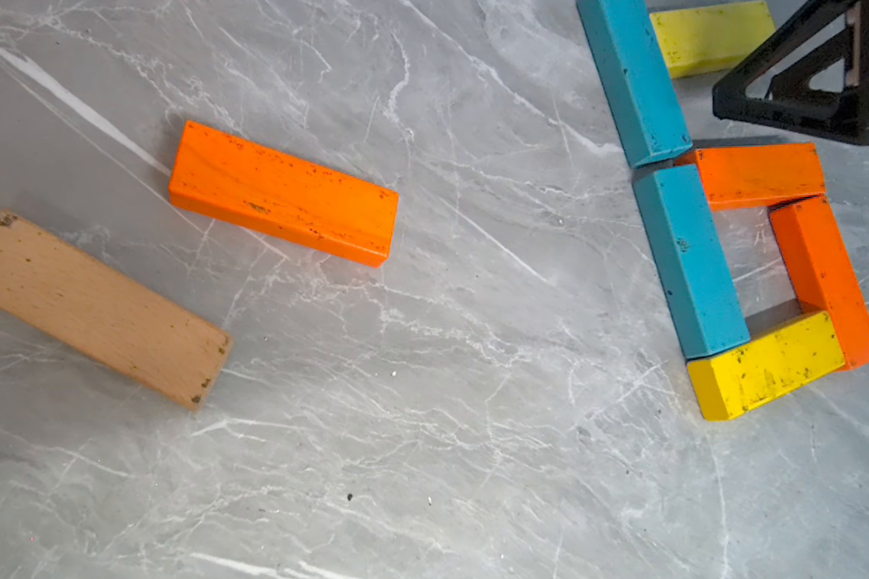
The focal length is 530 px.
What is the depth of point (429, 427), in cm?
22.6
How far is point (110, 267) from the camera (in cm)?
18.8
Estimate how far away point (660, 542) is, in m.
0.25
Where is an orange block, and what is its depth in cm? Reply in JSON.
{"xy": [242, 183], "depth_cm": 20.5}
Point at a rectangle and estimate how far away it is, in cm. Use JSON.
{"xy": [26, 272], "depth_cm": 18.0}
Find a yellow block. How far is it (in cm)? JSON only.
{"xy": [751, 374], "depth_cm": 26.0}
